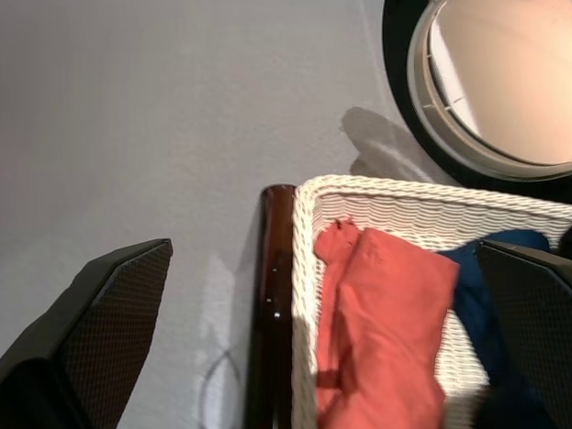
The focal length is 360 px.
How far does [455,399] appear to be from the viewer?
0.34m

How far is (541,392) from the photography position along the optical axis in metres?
0.08

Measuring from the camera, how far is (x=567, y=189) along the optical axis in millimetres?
383

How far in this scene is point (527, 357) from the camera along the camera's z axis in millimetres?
88

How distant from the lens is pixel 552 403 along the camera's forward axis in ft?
0.26

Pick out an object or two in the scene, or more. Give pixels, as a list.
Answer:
- dark brown bar (274, 296)

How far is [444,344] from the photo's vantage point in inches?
14.30

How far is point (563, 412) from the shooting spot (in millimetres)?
77
